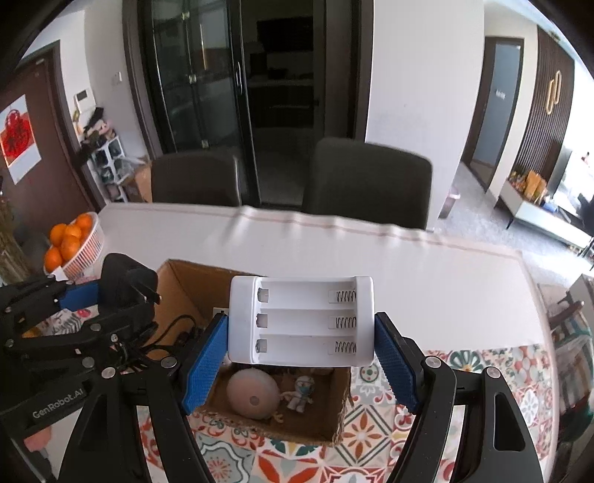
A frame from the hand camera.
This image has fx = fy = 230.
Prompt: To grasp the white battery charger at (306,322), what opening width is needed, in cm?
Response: 4.6

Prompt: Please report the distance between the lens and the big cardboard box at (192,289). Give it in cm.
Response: 29.2

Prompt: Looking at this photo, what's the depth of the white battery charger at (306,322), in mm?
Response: 114

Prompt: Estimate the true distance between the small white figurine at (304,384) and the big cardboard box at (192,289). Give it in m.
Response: 0.197

